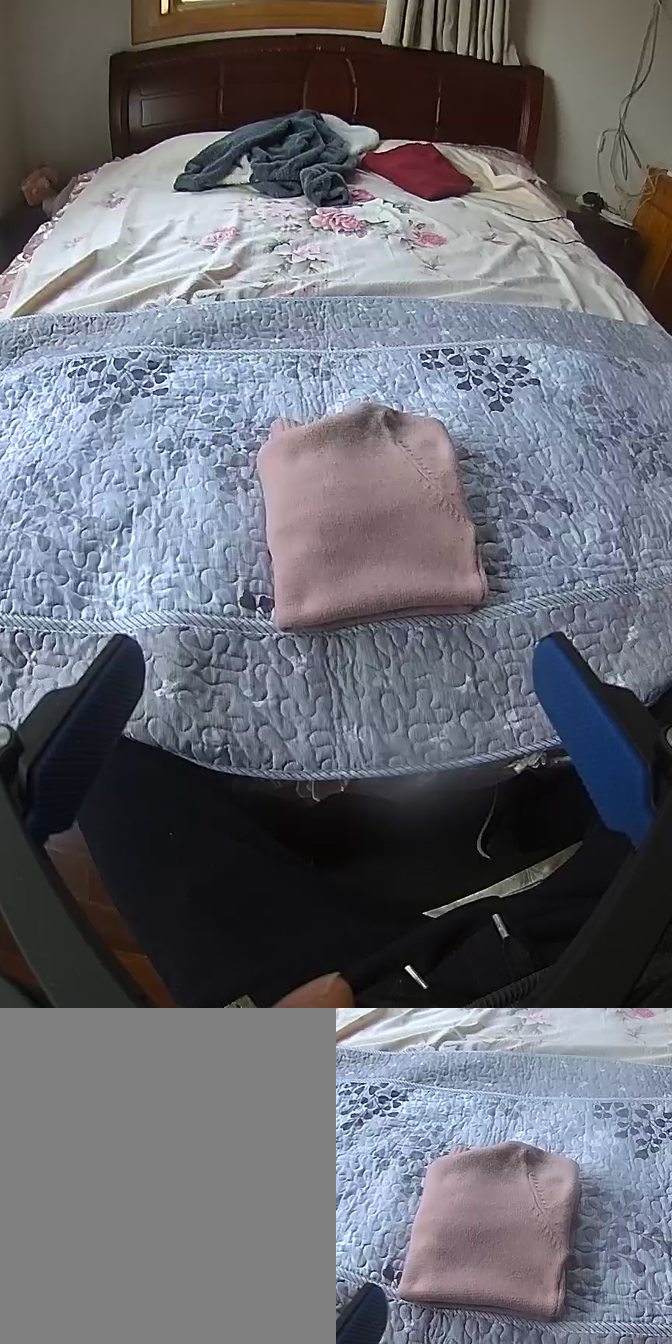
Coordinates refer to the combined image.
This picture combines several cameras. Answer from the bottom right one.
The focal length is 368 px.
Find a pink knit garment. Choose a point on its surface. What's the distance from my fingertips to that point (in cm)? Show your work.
Where the fingertips would meet: pixel (536, 1279), depth ≈ 12.9 cm
Pink knit garment: pixel (492, 1229), depth ≈ 48.7 cm
Ahead = object depth − fingertip depth = 48.7 − 12.9 = 35.8 cm
Right of the fingertips ≈ -5.6 cm
Down from the fingertips ≈ 3.1 cm
Total distance = √(ahead² + right² + down²) = √(35.8² + (-5.6)² + 3.1²) = 36.4 cm
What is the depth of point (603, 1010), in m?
1.052
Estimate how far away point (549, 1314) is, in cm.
43.5
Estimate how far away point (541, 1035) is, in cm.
96.2
